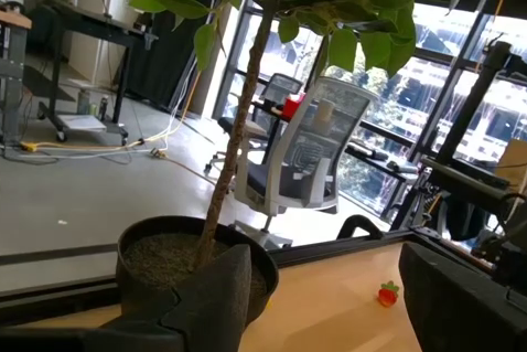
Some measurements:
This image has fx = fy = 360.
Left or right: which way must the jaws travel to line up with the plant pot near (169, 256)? Left.
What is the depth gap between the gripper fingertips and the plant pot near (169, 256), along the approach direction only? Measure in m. 0.148 m.
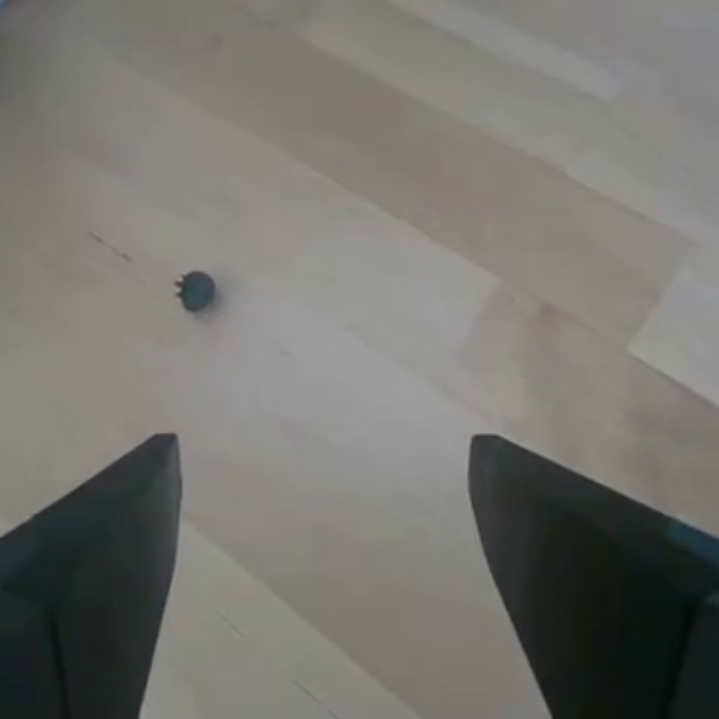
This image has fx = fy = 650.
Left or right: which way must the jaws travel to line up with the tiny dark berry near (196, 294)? Left.
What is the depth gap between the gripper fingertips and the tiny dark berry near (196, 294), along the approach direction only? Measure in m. 0.152 m.
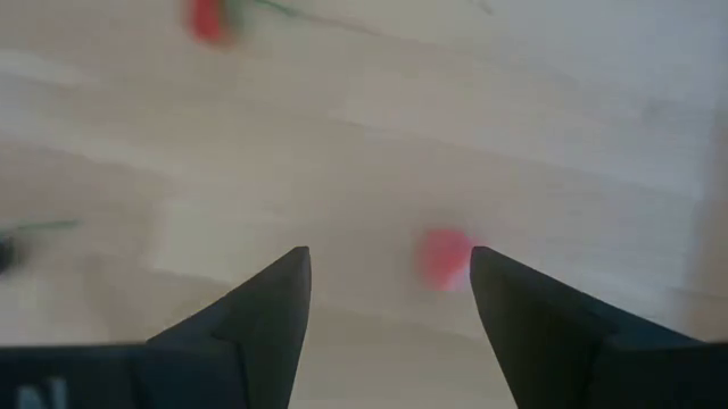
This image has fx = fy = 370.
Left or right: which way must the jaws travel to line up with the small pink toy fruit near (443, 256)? Right.
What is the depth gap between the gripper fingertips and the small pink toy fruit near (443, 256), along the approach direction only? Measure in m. 0.074 m.
